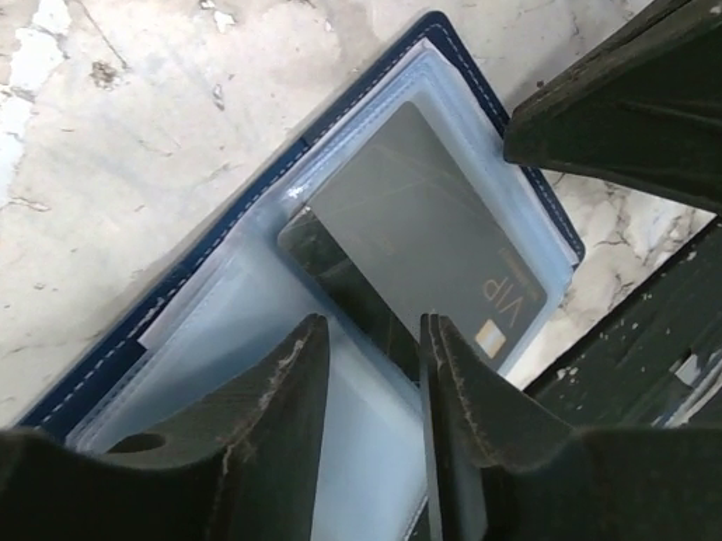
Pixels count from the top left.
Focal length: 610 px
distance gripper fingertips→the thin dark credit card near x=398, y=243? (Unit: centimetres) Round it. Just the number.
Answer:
3
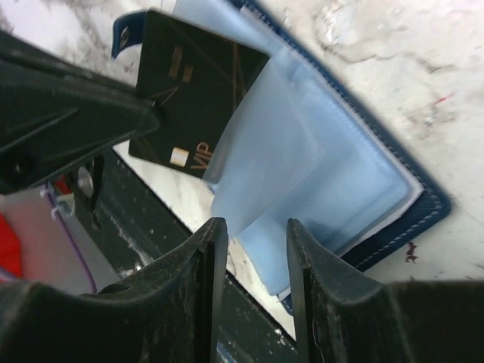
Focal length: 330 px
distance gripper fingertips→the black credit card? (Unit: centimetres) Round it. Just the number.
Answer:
7
